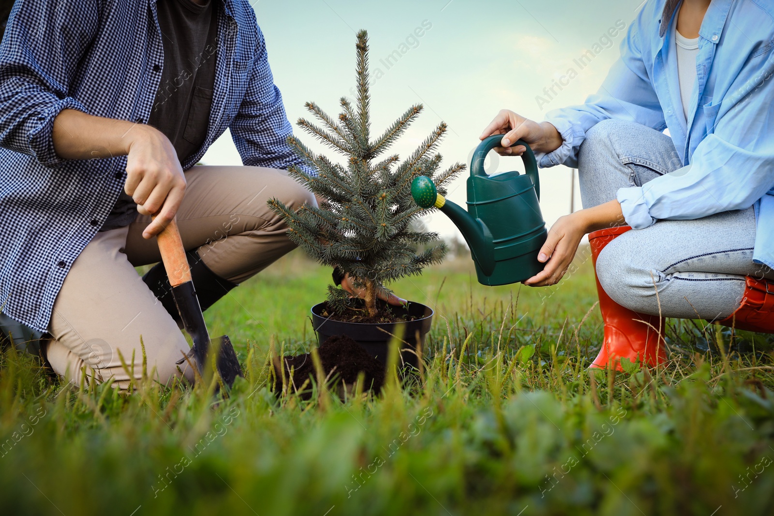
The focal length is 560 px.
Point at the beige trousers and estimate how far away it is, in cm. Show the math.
Pixel: (127, 301)
Opposite edges: (53, 368), (286, 173)
Apparent size = sqrt((286 - 53)**2 + (368 - 173)**2) = 304 px
Real size ~ 60.0 cm
Depth = focal length * real size / apparent size = 560 * 60.0 / 304 = 110.5 cm
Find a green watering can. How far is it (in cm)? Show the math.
Pixel: (496, 216)
Opposite edges: (473, 153), (526, 278)
Apparent size = sqrt((526 - 473)**2 + (278 - 153)**2) = 136 px
Real size ~ 25.1 cm
Depth = focal length * real size / apparent size = 560 * 25.1 / 136 = 103.4 cm
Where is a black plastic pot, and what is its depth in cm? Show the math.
Pixel: (377, 331)
Opposite edges: (312, 326), (426, 332)
Apparent size = sqrt((426 - 312)**2 + (332 - 326)**2) = 114 px
Real size ~ 22.1 cm
Depth = focal length * real size / apparent size = 560 * 22.1 / 114 = 108.6 cm
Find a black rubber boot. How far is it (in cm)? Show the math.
Pixel: (200, 283)
Opposite edges: (145, 284), (235, 285)
Apparent size = sqrt((235 - 145)**2 + (285 - 284)**2) = 90 px
Real size ~ 20.8 cm
Depth = focal length * real size / apparent size = 560 * 20.8 / 90 = 129.4 cm
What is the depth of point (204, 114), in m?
1.277
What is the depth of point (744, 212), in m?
1.015
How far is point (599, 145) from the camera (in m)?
1.187
